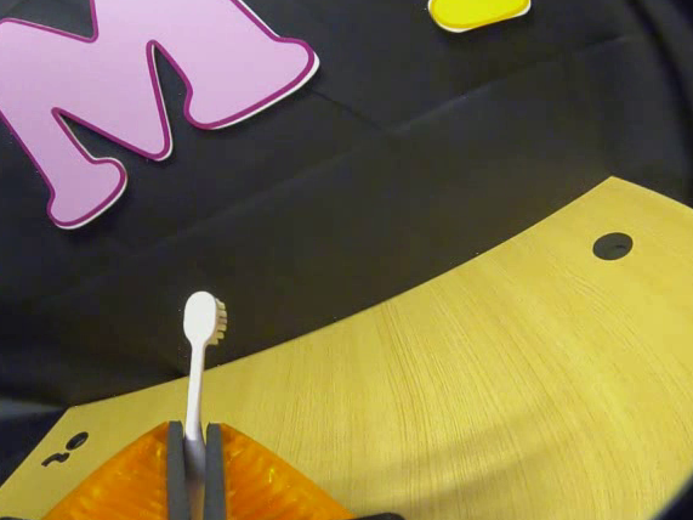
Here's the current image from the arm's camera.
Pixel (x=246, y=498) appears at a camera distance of 85 mm.
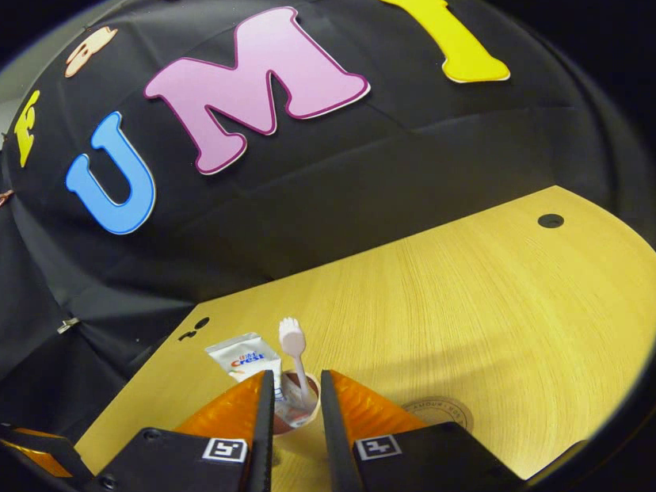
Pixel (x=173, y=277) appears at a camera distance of 617 mm.
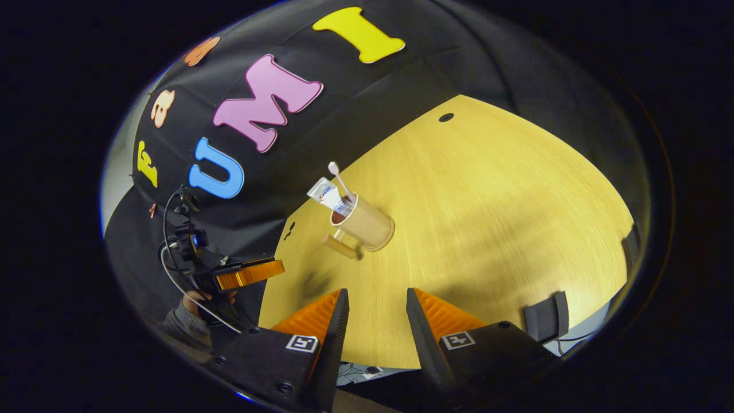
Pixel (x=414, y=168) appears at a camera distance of 414 mm.
